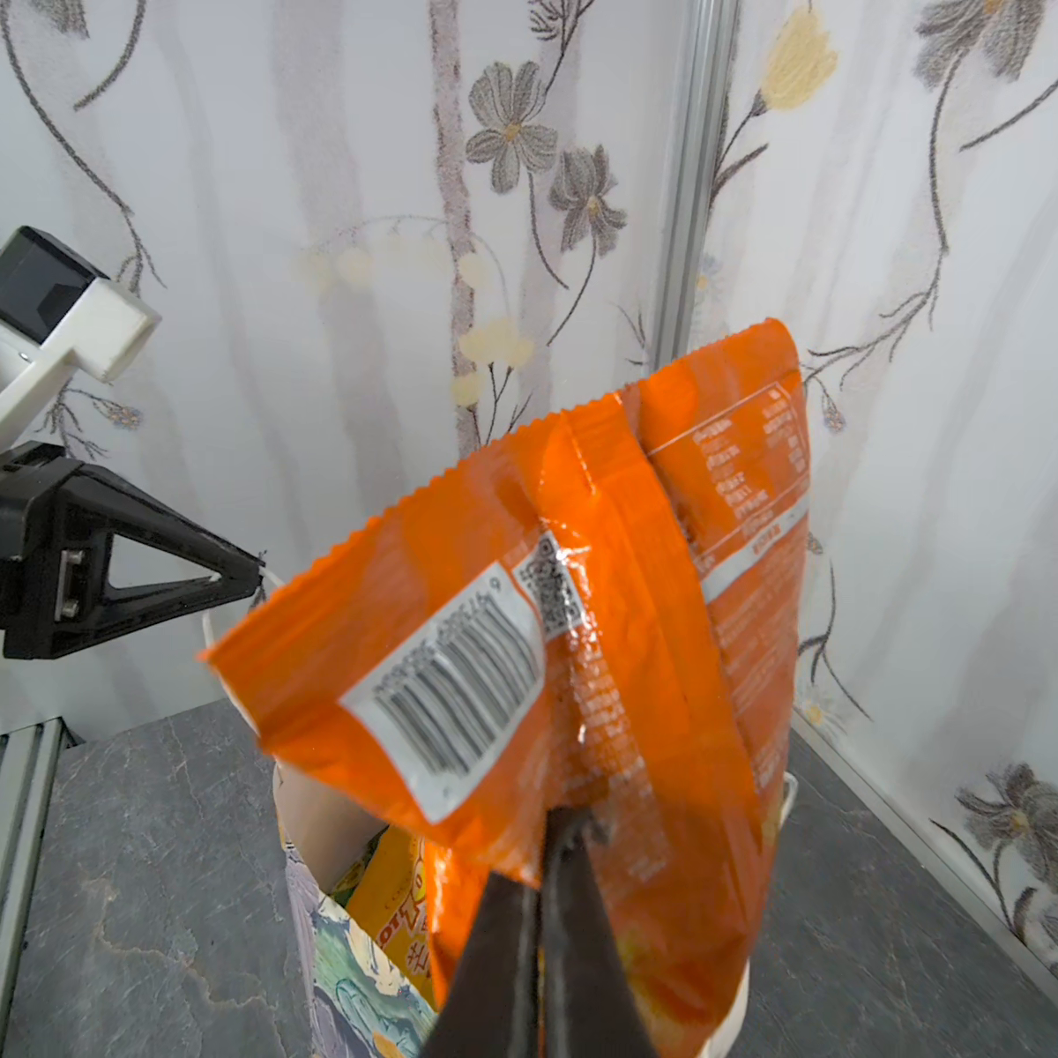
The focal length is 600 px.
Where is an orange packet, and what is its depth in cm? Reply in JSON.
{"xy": [495, 666], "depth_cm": 8.2}
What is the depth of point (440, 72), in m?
0.51
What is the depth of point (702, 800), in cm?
9.7
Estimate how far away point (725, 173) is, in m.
0.62
